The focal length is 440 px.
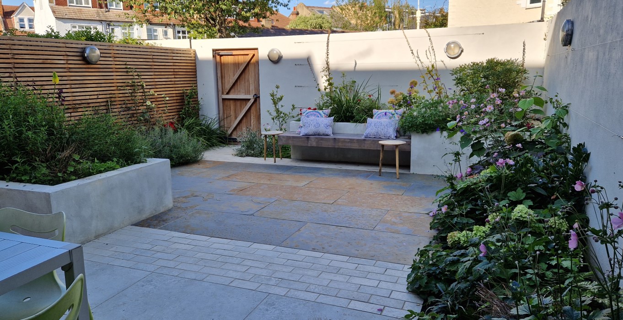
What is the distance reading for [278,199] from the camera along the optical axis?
5.31m

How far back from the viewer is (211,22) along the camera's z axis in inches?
582

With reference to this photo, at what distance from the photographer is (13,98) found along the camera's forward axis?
4262mm

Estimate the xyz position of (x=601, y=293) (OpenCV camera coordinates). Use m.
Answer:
(1.12, 0.52, 1.70)

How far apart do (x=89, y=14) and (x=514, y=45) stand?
93.6 feet

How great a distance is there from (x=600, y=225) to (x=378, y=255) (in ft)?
5.18

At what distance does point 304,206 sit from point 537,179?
8.23ft

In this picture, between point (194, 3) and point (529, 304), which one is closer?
point (529, 304)

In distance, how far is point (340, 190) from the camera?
5.68m

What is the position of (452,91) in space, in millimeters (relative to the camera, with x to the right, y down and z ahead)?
(2471, -1210, 7703)

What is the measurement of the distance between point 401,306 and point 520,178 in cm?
143

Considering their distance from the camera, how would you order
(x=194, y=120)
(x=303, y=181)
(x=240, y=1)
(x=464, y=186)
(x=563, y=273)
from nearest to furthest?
(x=563, y=273)
(x=464, y=186)
(x=303, y=181)
(x=194, y=120)
(x=240, y=1)

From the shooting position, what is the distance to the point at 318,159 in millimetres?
7949

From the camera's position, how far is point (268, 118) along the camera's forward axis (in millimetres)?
9453

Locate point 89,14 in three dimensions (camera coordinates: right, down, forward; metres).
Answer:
(-14.28, -9.36, 28.25)

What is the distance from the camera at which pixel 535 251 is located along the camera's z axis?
8.13 ft

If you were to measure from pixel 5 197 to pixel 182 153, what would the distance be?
146 inches

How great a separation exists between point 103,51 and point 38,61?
1341 millimetres

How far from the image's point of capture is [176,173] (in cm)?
696

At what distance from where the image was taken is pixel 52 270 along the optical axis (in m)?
1.85

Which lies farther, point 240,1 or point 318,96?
point 240,1

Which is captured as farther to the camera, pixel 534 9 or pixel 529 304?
pixel 534 9

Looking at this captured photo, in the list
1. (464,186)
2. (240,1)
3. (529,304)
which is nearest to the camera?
(529,304)
